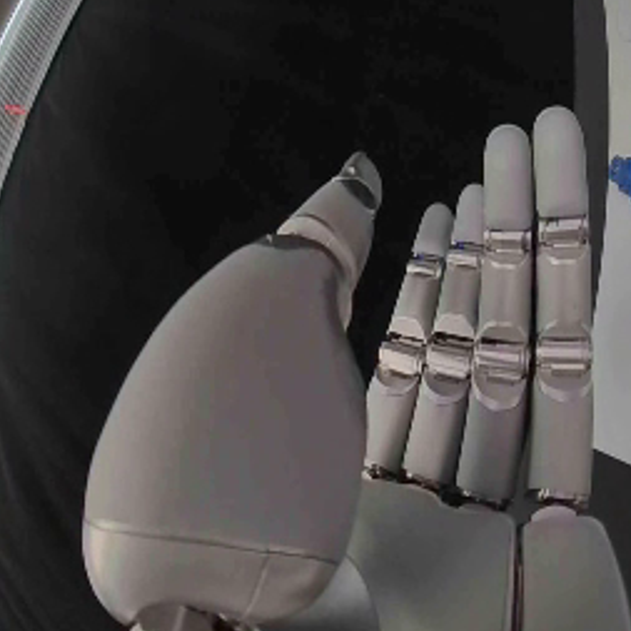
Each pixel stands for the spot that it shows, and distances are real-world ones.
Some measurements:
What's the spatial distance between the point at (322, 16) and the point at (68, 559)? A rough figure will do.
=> 123 cm
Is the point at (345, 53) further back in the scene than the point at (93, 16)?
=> No
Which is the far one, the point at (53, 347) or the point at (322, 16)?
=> The point at (53, 347)
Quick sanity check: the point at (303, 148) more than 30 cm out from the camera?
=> Yes
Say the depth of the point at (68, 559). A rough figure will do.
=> 68 cm
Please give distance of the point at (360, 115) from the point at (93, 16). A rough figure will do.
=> 99 cm
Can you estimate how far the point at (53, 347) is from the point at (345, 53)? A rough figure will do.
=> 89 cm
